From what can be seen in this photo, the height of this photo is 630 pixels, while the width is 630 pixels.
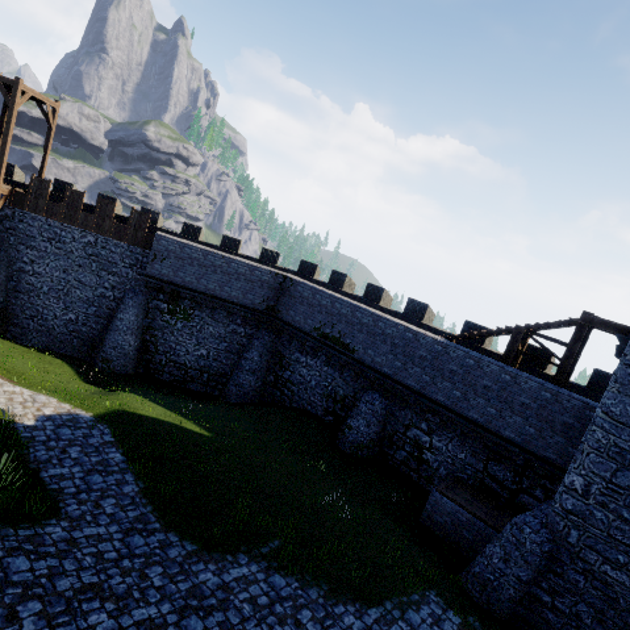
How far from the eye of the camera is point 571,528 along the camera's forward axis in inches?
516

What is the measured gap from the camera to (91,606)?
8560 mm

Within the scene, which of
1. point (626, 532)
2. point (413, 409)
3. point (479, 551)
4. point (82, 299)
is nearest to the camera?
point (626, 532)

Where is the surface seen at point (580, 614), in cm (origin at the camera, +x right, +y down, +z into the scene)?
(755, 858, 1260)

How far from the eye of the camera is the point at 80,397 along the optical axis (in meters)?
17.5

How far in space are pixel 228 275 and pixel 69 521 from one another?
1652cm

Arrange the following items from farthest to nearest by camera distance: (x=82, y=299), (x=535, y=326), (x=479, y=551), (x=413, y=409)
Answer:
(x=82, y=299) → (x=413, y=409) → (x=535, y=326) → (x=479, y=551)

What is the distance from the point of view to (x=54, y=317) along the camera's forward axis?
999 inches

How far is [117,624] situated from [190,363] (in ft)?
61.6

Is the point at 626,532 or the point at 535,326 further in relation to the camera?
the point at 535,326

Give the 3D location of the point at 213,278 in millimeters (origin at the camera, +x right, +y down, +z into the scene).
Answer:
(-6217, -2243, 25139)

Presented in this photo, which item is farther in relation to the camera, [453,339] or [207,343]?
[207,343]

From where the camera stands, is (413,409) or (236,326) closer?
(413,409)

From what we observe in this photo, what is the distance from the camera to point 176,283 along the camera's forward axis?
25.0m

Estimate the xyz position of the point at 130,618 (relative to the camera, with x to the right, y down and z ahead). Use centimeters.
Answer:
(-390, 637, 871)

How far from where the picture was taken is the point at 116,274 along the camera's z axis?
25160 mm

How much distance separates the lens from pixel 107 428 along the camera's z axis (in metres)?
15.3

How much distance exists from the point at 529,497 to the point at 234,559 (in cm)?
1193

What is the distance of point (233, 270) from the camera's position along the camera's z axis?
990 inches

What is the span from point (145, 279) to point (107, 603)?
19064 millimetres

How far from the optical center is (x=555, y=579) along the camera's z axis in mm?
13069

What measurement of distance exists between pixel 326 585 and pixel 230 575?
282 cm

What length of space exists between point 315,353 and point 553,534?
13.7 metres
